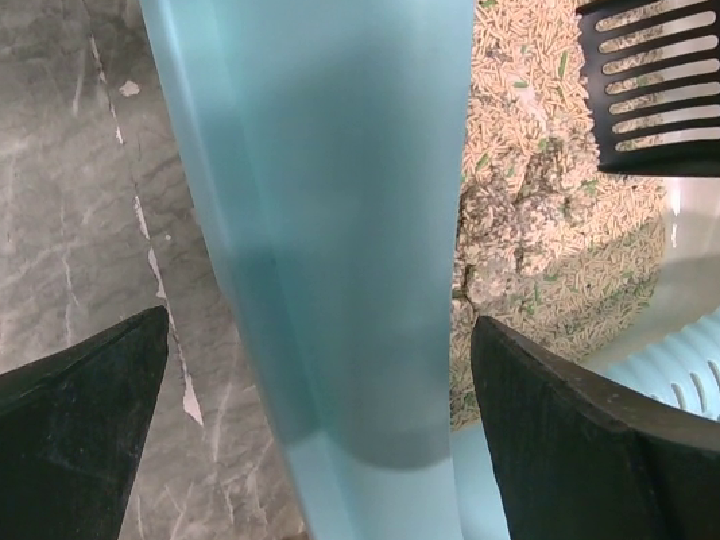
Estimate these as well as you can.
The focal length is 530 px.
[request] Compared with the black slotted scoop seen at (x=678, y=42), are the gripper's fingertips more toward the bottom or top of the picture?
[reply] bottom
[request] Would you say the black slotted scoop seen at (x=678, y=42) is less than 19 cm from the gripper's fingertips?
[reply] no
